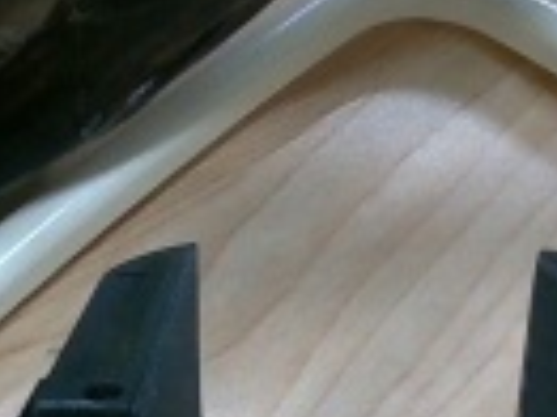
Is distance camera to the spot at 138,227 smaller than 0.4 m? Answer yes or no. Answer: yes
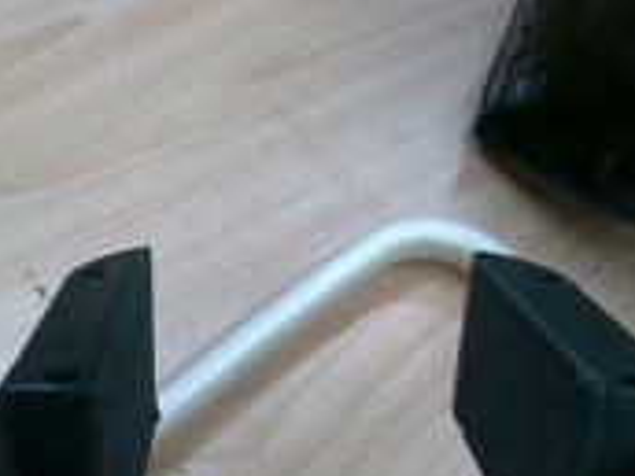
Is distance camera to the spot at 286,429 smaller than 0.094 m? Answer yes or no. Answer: no
